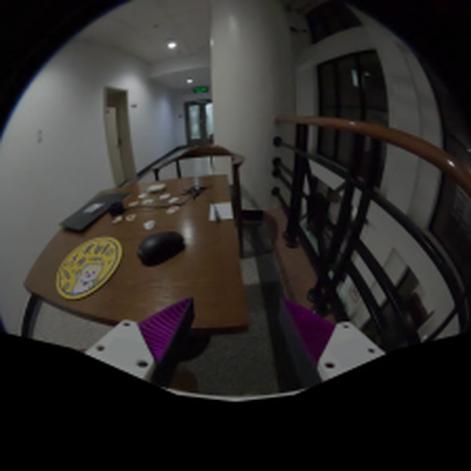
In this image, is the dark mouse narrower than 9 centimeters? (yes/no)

yes

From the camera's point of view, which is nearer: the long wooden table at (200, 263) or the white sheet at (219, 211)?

the long wooden table

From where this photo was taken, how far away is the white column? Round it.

116 centimeters

